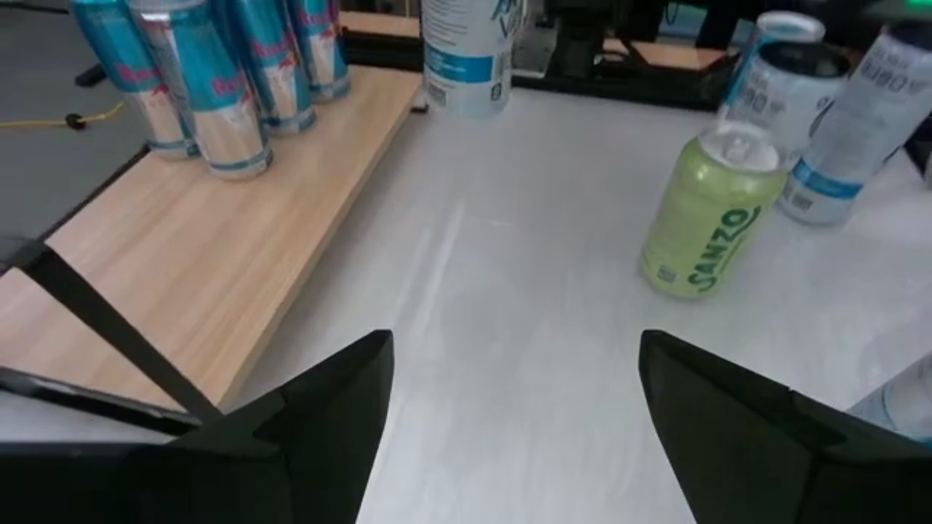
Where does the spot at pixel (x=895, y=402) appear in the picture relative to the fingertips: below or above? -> Below.
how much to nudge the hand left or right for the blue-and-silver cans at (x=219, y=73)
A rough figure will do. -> Left by 19 cm.
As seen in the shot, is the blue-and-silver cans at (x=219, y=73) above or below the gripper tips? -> Above.
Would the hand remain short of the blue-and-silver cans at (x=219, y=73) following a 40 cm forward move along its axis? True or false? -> False.
